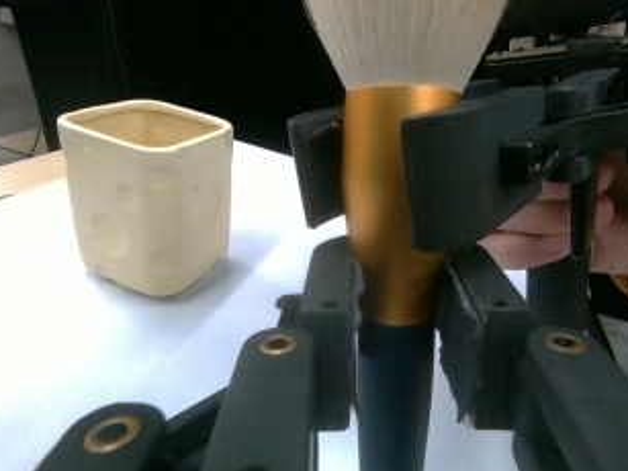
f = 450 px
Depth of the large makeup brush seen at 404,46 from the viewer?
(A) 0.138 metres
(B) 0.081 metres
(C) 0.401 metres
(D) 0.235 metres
(B) 0.081 metres
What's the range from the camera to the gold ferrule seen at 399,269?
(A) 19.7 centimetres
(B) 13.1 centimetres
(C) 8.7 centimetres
(C) 8.7 centimetres
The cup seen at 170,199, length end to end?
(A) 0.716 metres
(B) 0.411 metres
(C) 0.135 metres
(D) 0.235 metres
(C) 0.135 metres
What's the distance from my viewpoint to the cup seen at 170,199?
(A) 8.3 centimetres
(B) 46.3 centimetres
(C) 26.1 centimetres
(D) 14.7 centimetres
(C) 26.1 centimetres
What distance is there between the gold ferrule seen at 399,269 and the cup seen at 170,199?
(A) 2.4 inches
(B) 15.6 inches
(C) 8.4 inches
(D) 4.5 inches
(C) 8.4 inches
